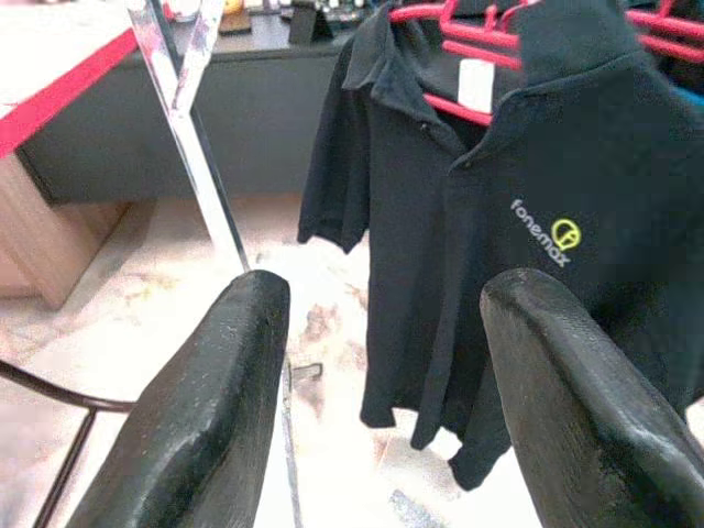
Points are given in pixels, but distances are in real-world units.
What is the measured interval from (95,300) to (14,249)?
0.665 feet

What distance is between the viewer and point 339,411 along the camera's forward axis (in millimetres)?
851

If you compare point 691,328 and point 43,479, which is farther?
point 43,479

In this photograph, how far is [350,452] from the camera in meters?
0.797

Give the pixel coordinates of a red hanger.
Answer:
[468, 37]

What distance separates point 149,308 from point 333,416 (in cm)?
53.5

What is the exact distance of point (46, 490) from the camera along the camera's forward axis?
75.3 centimetres

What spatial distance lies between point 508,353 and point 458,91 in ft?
0.953

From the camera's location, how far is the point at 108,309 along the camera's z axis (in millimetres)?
1066

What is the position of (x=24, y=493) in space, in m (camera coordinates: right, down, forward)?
(-0.560, 0.390, 0.754)

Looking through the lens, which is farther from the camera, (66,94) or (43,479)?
(43,479)

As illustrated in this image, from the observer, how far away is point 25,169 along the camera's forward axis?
100.4cm

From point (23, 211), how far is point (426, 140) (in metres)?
1.030

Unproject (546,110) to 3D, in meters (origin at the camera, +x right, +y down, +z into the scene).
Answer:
(0.122, -0.098, 0.275)

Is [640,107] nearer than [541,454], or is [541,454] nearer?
[541,454]

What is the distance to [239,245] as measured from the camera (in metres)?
0.437

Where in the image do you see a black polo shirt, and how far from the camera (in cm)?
(506, 231), 36.2 cm

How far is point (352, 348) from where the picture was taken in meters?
0.955

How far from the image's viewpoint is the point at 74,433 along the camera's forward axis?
0.816 meters
